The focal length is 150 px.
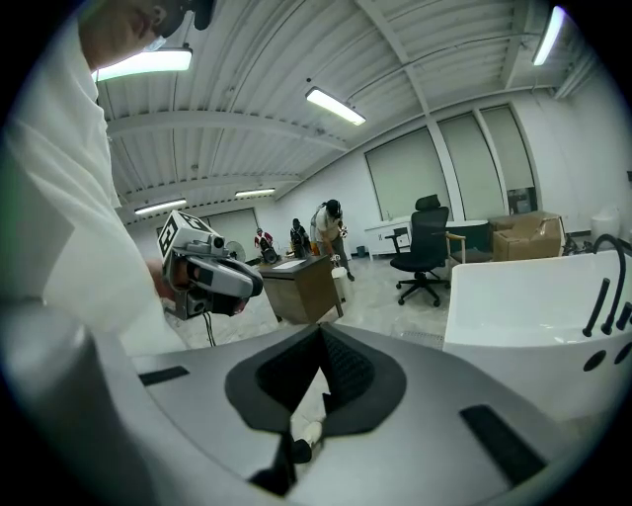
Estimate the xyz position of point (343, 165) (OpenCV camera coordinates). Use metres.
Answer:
(0.630, -2.259, 3.592)

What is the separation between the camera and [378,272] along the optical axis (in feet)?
8.56

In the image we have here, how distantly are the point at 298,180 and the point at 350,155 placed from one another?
174.8 centimetres

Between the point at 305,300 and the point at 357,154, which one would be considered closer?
the point at 305,300

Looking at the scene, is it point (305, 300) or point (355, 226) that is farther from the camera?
point (355, 226)

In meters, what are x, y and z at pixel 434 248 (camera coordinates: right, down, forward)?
(1.327, -0.033, 1.465)

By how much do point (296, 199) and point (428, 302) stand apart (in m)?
4.74

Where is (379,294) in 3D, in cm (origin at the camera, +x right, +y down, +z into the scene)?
(80.8, 56.9, 187.7)

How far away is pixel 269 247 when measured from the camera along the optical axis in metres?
4.20

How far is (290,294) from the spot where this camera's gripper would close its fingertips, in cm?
134.4

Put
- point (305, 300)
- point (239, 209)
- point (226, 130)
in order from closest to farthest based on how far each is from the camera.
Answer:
point (305, 300), point (226, 130), point (239, 209)

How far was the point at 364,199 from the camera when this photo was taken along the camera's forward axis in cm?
353.8

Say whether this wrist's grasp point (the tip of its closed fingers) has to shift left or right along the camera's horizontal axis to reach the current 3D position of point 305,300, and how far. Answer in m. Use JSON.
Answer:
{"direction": "left", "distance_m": 0.116}

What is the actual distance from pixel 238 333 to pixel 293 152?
3644mm

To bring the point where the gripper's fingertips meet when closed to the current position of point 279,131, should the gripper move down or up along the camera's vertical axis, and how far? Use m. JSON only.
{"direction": "up", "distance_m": 1.941}

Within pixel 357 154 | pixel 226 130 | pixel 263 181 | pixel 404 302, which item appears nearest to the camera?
pixel 404 302

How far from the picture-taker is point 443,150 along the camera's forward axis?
2.07 meters

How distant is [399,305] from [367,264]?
180.0 cm

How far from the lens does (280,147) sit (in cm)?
267.9

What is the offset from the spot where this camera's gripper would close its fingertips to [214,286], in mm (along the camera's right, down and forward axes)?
(-121, -11, 52)

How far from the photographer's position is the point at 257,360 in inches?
2.36

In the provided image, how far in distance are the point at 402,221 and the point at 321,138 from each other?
227.2 cm

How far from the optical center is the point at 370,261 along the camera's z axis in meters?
3.36

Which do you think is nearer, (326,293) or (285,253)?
(326,293)

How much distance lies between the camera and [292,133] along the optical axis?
6.890 feet

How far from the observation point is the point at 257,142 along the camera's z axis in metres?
2.28

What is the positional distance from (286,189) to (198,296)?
17.985ft
